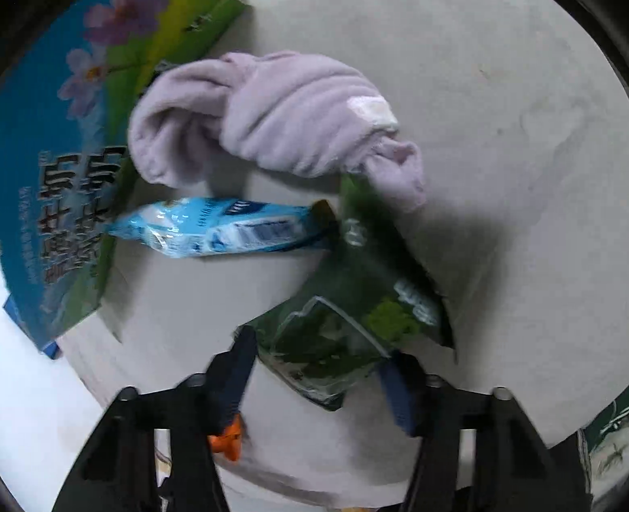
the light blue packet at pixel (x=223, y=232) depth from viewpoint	10.8 cm.
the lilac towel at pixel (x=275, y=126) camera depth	7.5 cm.
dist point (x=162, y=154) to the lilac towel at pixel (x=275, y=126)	5.2 cm.
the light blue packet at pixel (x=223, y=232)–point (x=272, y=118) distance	5.6 cm.
